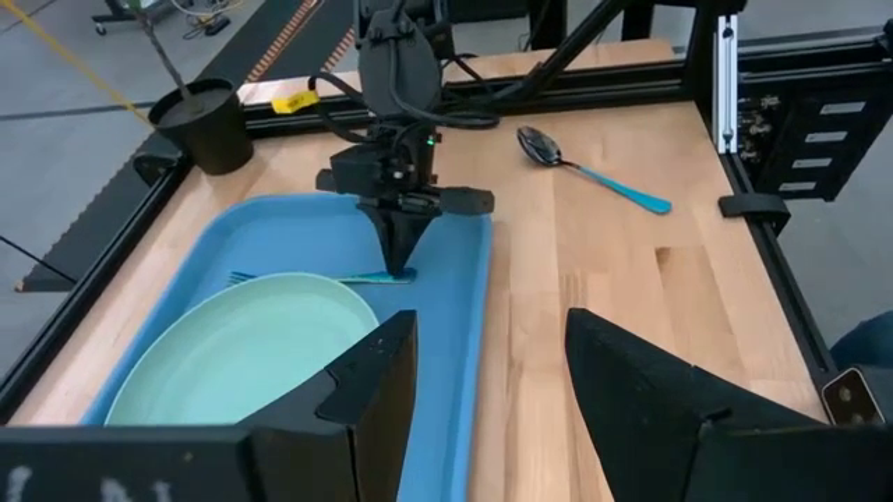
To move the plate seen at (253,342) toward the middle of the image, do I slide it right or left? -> right
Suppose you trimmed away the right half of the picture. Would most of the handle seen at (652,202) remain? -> no
